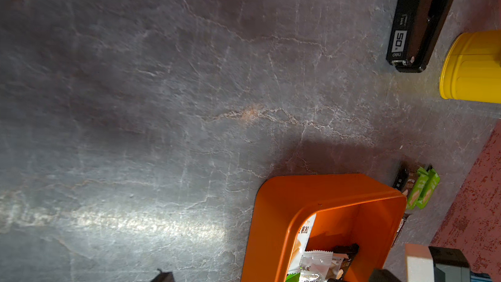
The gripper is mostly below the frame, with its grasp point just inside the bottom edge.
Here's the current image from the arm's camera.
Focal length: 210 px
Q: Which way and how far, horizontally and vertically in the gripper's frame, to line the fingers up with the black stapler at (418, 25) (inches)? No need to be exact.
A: Right: 6 in; up: 4 in
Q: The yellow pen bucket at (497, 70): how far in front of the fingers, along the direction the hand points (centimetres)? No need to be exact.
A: Roughly 22 cm
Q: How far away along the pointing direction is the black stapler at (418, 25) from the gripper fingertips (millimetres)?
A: Roughly 184 mm
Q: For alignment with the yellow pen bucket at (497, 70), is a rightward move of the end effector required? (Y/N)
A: Y
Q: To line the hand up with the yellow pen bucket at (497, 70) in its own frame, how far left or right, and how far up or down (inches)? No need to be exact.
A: Right: 11 in; up: 3 in
